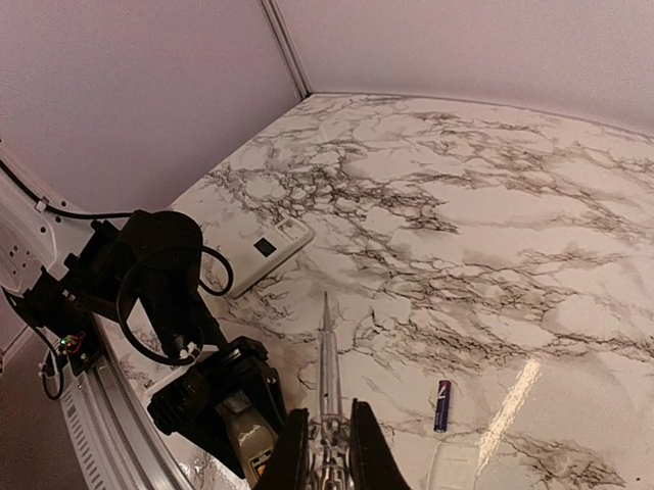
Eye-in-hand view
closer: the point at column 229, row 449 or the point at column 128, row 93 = point at column 229, row 449
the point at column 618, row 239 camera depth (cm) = 28.6
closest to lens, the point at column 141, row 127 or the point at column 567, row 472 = point at column 567, row 472
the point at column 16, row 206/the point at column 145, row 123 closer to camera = point at column 16, row 206
